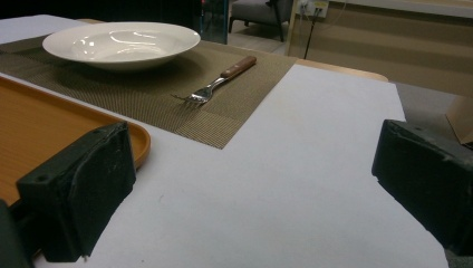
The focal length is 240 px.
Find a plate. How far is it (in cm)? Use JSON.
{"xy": [119, 41], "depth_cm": 41.3}
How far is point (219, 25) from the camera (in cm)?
197.8
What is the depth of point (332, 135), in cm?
24.3
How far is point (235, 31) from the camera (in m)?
3.471
